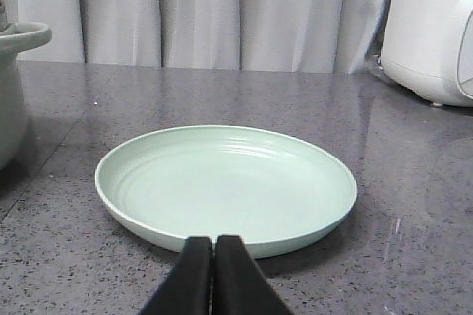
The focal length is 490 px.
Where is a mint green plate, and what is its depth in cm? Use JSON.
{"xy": [266, 187], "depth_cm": 40.1}
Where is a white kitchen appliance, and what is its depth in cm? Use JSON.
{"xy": [456, 37], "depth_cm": 57.7}
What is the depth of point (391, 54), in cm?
69.3
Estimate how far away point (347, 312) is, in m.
0.281
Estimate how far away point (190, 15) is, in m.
0.778
